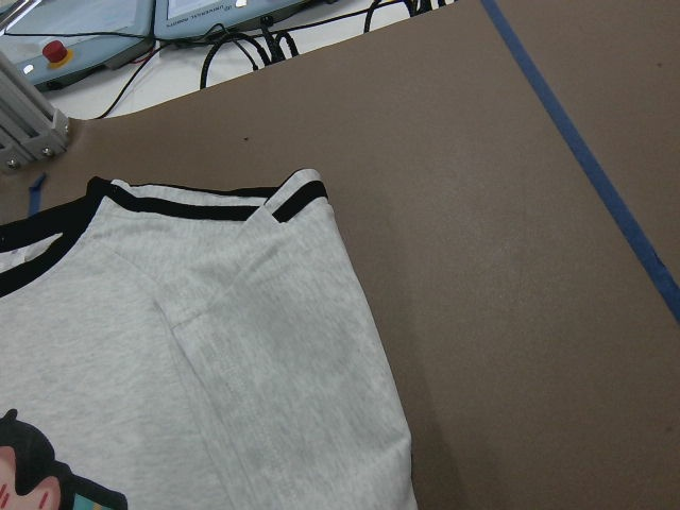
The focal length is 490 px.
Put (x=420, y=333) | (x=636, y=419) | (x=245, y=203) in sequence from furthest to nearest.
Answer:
1. (x=245, y=203)
2. (x=420, y=333)
3. (x=636, y=419)

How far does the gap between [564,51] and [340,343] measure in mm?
271

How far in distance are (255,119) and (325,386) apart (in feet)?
0.76

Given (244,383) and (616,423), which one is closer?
(616,423)

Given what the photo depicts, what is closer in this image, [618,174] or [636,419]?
[636,419]

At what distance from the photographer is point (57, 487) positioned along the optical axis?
0.27 m

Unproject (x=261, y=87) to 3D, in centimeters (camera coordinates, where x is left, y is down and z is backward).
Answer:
(6.7, -13.9, -41.2)

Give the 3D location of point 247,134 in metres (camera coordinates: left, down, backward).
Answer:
(0.074, -0.094, -0.388)

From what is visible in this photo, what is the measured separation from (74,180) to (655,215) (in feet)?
1.37

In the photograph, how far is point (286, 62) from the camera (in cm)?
42.3

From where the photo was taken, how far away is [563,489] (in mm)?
219

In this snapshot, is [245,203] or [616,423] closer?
[616,423]

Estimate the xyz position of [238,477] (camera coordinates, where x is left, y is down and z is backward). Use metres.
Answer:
(0.052, 0.114, -0.250)

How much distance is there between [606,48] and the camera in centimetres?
34.8

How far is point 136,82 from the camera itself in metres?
0.65

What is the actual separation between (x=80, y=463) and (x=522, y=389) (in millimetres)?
244

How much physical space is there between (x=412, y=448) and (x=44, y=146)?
37.8cm

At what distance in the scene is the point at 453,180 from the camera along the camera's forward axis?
12.60 inches

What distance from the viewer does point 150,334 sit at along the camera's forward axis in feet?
1.01

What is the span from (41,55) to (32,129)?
0.36m

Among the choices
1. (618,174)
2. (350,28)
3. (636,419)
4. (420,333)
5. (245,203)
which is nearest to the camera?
(636,419)

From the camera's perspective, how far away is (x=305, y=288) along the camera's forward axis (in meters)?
0.27

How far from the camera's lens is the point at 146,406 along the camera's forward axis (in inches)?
11.19
